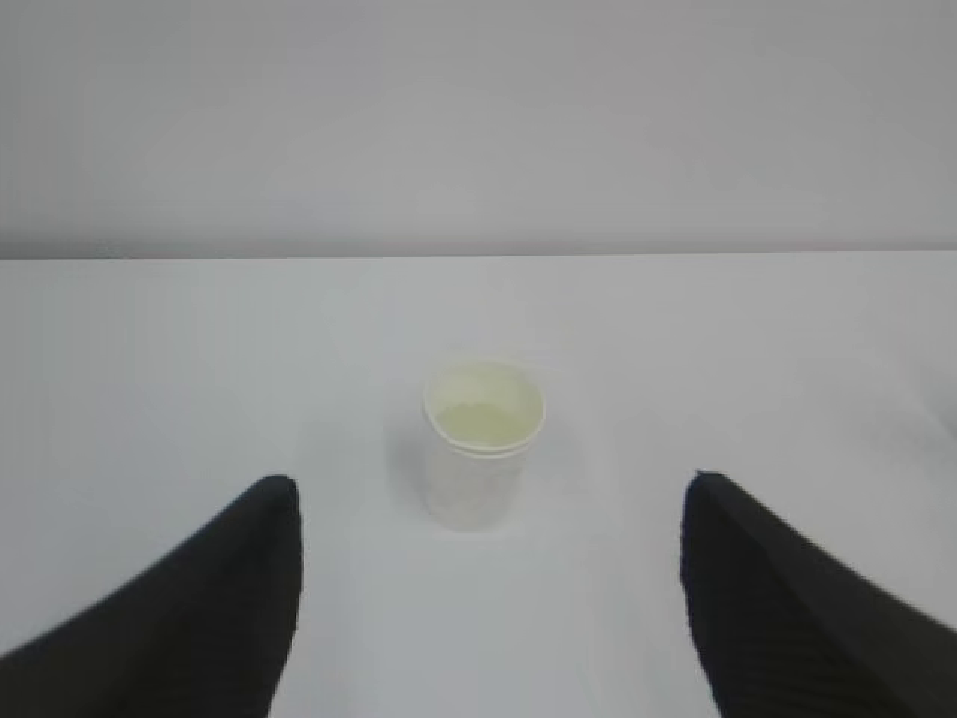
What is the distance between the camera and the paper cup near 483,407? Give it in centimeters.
It's about 45.2cm away.

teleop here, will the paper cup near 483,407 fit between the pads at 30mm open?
No.

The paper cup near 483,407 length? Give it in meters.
That's around 0.098m.

